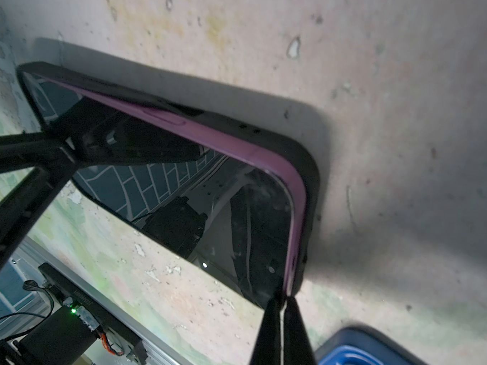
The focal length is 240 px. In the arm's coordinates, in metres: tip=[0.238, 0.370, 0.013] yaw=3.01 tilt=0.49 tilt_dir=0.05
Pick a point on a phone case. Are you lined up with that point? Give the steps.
Phone case: at (312, 169)
Spot straight below the gripper: (291, 277)
Error right in the image ≈ 0.006 m
Error up in the image ≈ 0.054 m
Image right, in the arm's axes = (cos(yaw), sin(yaw)) = (cos(3.01), sin(3.01)) = (-0.991, 0.131)
Image up, in the arm's axes = (-sin(yaw), cos(yaw)) = (-0.131, -0.991)
Move = error right × image right + error up × image up = 0.006 × (-0.991, 0.131) + 0.054 × (-0.131, -0.991) = (-0.013, -0.053) m
Goal = tip + move = (0.238, 0.370) + (-0.013, -0.053) = (0.225, 0.317) m
Distance to move = √((-0.013)² + (-0.053)²) = 0.055 m
Lined up (within 0.02 m)? 0.055 ≥ 0.02, so no
